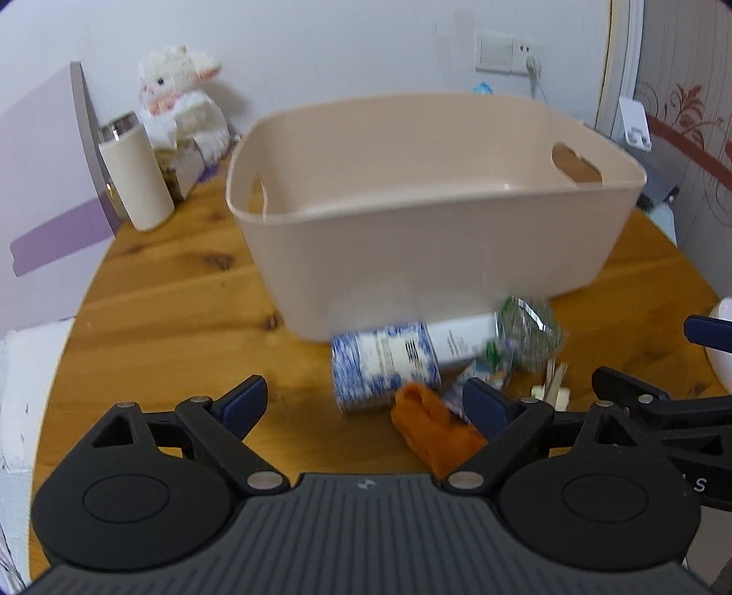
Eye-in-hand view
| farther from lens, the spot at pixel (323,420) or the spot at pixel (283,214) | The spot at pixel (283,214) |
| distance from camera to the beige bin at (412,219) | 15.7 cm |
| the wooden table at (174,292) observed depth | 29.7 cm |
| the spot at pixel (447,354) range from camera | 21.6 cm |
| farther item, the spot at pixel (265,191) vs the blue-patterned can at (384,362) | The spot at pixel (265,191) |
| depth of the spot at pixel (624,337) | 22.5 cm |
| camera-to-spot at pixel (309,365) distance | 23.5 cm |
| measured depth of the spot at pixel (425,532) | 4.6 cm |
